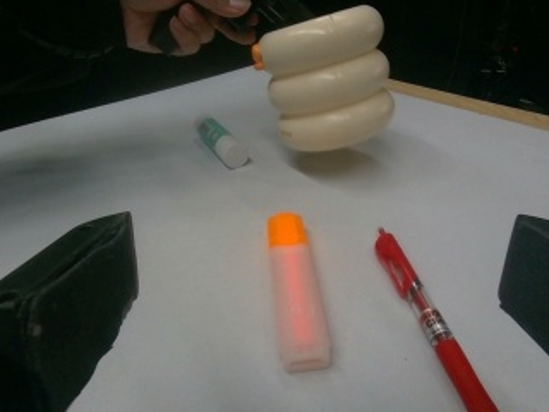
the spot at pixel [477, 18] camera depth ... 136.5 cm
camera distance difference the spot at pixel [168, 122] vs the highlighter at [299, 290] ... 26.5 cm
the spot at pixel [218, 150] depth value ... 36.3 cm
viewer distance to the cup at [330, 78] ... 27.8 cm
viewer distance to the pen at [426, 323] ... 19.5 cm
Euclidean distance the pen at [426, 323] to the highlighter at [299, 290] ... 6.9 cm
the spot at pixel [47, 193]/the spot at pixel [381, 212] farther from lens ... The spot at pixel [47, 193]
